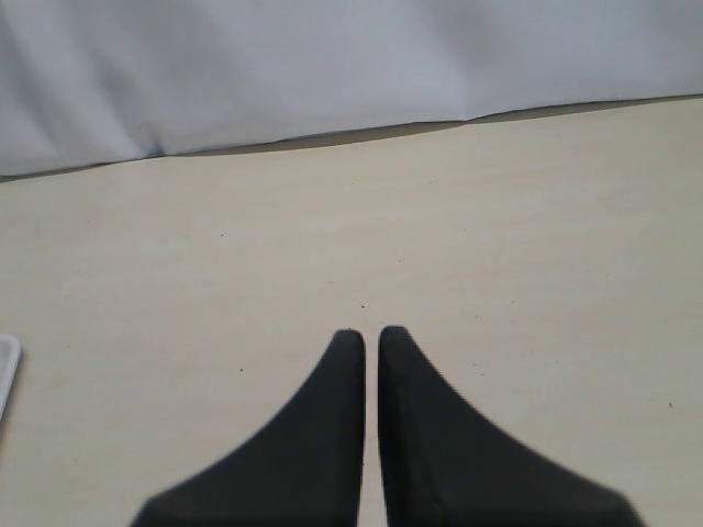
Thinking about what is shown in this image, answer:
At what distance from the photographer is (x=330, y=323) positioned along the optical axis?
409 mm

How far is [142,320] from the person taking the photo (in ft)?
1.46

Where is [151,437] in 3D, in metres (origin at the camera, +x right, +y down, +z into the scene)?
(-0.126, 0.123, 0.345)

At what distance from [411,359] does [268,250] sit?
415mm

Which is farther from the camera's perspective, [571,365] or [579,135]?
[579,135]

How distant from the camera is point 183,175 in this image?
675 mm

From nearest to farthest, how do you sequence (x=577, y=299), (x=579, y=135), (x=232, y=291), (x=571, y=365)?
(x=571, y=365), (x=577, y=299), (x=232, y=291), (x=579, y=135)

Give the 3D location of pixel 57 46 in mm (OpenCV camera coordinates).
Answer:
(-347, -233, 649)

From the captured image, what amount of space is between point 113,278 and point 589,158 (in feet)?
1.58

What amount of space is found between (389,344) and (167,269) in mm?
433

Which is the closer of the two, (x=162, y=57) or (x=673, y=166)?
(x=673, y=166)

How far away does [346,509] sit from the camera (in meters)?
0.05

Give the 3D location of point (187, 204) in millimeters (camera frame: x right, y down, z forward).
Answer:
(-182, -42, 606)

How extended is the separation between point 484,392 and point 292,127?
0.45m

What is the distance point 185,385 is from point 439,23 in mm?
469

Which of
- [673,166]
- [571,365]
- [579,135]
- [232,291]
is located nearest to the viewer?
[571,365]

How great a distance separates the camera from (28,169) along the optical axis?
732mm

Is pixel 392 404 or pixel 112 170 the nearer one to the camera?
pixel 392 404

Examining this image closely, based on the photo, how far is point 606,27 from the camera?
1.985ft

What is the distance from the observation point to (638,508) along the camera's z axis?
266 mm

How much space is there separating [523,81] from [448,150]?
0.12 metres

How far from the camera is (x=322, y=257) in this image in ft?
1.58

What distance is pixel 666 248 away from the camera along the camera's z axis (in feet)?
1.40
